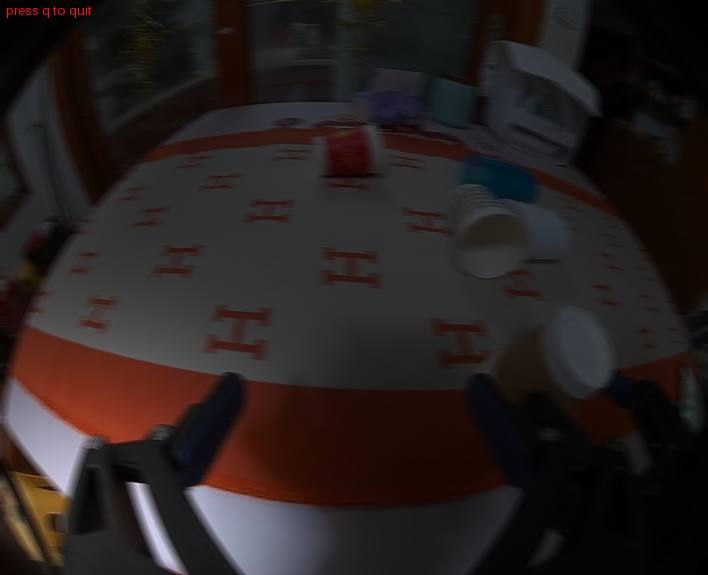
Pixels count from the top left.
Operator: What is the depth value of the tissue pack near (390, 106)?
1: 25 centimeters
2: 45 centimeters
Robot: 2
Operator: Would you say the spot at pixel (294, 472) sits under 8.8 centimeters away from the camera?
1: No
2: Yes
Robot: 1
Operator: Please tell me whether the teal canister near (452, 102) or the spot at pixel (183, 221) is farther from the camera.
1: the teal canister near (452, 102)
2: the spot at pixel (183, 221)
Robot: 1
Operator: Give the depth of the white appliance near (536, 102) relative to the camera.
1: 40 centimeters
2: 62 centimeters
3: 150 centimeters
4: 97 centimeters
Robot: 1
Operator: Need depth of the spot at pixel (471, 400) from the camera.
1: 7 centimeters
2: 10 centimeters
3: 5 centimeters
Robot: 2
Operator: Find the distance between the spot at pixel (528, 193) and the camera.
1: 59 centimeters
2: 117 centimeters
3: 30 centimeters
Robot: 3
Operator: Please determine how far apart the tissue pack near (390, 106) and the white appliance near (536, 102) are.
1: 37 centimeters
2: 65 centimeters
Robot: 1
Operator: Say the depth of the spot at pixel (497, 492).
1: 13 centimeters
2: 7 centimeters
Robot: 1
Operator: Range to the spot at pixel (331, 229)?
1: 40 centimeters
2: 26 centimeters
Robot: 2
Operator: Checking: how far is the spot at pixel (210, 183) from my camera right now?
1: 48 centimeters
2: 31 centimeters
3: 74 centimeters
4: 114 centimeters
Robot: 2
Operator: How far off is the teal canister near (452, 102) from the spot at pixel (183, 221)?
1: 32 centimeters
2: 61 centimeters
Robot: 2
